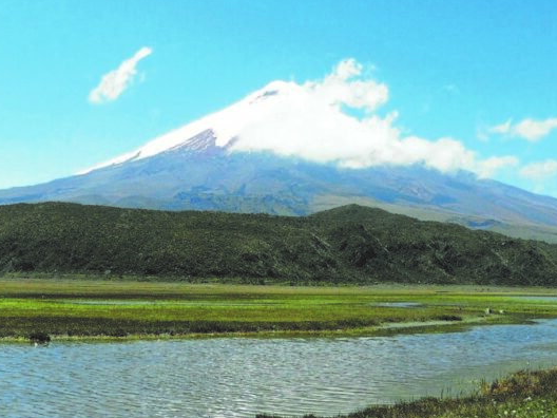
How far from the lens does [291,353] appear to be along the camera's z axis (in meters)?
45.5

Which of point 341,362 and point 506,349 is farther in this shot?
point 506,349

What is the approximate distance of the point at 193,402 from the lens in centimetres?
2790

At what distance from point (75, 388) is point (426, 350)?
27.9m

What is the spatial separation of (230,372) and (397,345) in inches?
766

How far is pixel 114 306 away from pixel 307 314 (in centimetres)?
2273

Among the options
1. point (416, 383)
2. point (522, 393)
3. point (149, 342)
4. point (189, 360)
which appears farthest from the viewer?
point (149, 342)

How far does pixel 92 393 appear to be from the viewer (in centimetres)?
2896

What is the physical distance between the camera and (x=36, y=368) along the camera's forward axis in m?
35.3

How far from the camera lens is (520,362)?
142 feet

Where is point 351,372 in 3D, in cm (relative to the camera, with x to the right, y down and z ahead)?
(429, 957, 3755)

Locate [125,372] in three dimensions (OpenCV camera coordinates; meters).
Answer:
(-8.38, 8.93, 35.11)

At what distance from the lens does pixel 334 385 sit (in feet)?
108

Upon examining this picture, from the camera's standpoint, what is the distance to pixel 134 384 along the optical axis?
103 feet

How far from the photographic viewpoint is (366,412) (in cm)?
2464

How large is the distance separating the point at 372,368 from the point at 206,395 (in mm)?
13127

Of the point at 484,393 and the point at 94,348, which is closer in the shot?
the point at 484,393

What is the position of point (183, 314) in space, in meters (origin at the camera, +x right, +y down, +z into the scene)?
(-10.16, 11.24, 68.58)

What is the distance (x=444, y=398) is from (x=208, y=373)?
13.5 metres

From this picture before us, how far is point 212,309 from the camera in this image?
7580cm

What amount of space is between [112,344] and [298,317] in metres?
27.4

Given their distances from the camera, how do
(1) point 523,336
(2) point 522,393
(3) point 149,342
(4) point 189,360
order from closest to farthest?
(2) point 522,393, (4) point 189,360, (3) point 149,342, (1) point 523,336

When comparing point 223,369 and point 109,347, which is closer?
point 223,369
